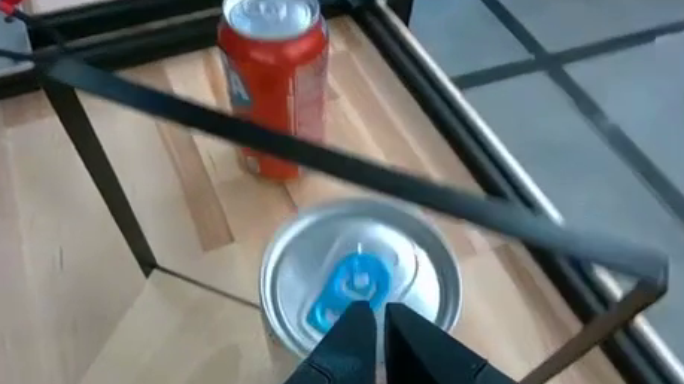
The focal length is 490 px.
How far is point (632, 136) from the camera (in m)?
1.597
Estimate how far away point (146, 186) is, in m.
0.356
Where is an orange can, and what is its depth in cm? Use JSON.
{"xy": [271, 33], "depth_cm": 26.9}
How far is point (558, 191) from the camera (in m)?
1.462
